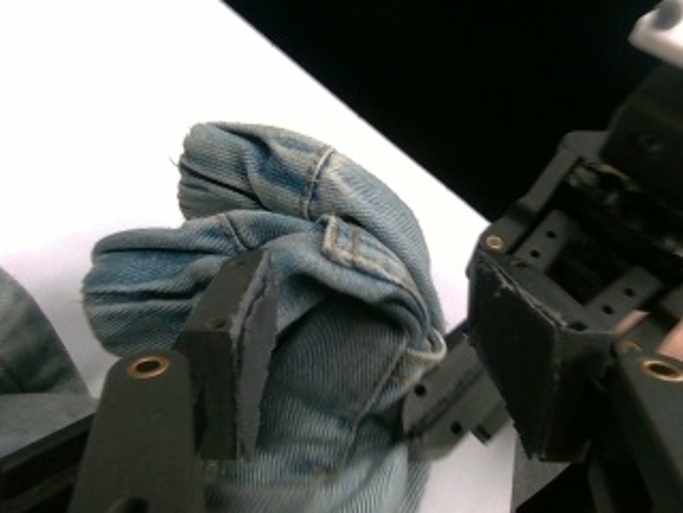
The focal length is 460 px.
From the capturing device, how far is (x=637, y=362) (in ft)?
0.227

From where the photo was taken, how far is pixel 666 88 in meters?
0.134

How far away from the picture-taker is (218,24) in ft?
1.502

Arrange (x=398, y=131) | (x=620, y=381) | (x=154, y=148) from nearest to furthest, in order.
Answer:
(x=620, y=381) → (x=154, y=148) → (x=398, y=131)

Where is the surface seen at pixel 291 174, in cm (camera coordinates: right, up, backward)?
(-1.5, 2.5, -13.8)

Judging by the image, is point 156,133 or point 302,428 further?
point 156,133

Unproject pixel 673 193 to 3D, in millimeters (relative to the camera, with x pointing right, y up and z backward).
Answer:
(106, 20, -149)

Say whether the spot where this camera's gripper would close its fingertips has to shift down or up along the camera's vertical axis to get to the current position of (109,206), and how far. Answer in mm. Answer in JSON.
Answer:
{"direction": "up", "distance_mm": 33}

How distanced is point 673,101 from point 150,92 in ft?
0.998

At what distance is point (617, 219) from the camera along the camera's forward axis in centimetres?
15.2

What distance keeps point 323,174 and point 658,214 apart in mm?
111

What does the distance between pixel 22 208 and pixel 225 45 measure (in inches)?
11.34

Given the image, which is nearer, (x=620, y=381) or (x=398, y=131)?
(x=620, y=381)

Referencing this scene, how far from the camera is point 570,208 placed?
163 mm

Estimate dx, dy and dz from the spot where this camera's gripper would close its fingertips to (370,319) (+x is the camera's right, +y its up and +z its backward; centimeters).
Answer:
(0.0, -1.2, -2.4)

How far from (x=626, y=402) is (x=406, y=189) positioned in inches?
15.67

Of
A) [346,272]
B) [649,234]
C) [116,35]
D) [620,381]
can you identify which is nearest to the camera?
[620,381]

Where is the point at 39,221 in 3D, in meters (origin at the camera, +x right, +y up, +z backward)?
(-0.141, 0.016, -0.210)

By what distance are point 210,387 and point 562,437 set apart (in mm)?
58

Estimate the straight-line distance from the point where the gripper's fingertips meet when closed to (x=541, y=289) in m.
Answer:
0.040

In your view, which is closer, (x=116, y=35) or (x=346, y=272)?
(x=346, y=272)

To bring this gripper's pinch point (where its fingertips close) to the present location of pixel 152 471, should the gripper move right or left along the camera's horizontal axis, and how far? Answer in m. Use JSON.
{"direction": "left", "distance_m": 0.028}

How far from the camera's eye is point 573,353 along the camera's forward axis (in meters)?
0.073

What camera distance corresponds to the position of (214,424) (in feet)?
0.240

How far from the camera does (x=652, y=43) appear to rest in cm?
12.7

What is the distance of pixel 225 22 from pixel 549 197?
424 millimetres

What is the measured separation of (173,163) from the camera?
0.943 feet
